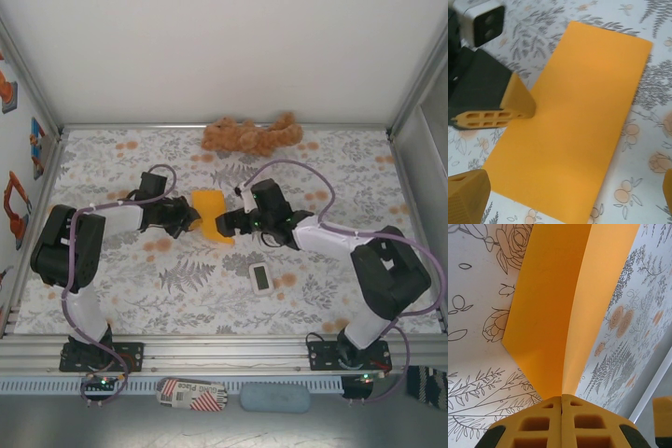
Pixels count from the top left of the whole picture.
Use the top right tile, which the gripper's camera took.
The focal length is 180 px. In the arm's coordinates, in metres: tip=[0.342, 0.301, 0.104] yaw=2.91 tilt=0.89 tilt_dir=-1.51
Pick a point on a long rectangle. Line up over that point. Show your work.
Long rectangle: pixel (575, 121)
Going straight down, the gripper lands at: (608, 181)
Error right in the image ≈ -0.027 m
Error up in the image ≈ 0.056 m
Image right, in the arm's axes = (cos(yaw), sin(yaw)) = (cos(2.91), sin(2.91)) = (-0.973, 0.230)
Image up, in the arm's axes = (-sin(yaw), cos(yaw)) = (-0.230, -0.973)
Move = error right · image right + error up · image up = -0.027 · (-0.973, 0.230) + 0.056 · (-0.230, -0.973) = (0.013, -0.061) m
Target = tip + move = (0.342, 0.301) + (0.013, -0.061) = (0.355, 0.240) m
Length of the move = √(0.013² + (-0.061)²) = 0.062 m
Already lined up (within 0.02 m)? 0.062 ≥ 0.02, so no
